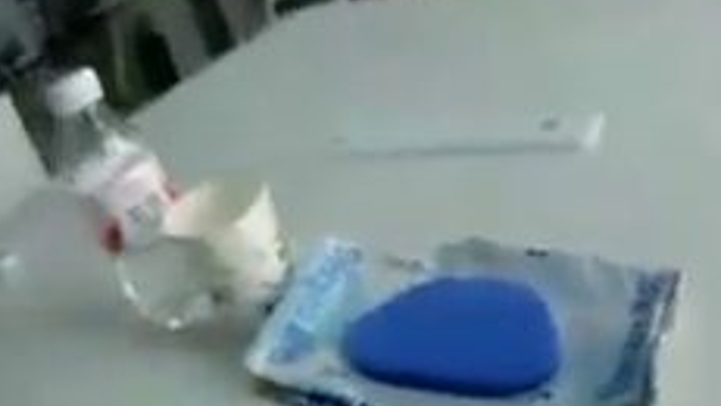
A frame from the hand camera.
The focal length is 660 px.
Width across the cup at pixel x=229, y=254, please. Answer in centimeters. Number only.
5
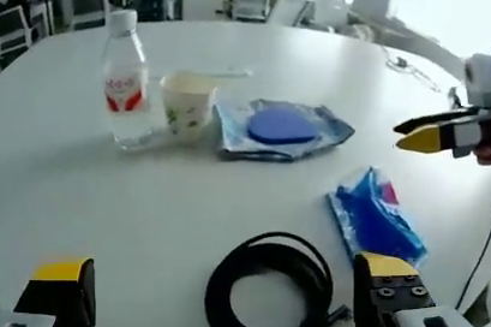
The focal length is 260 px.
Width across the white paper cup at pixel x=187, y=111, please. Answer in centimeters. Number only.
6
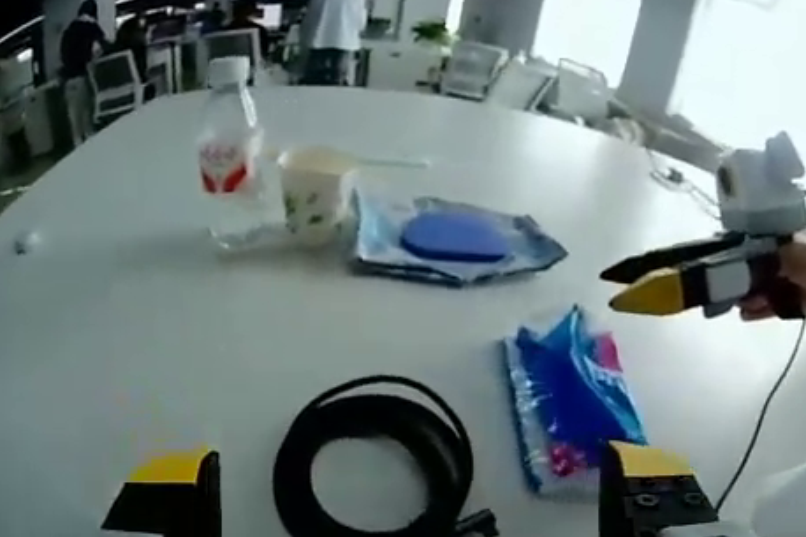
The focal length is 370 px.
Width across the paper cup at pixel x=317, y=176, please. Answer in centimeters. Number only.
6
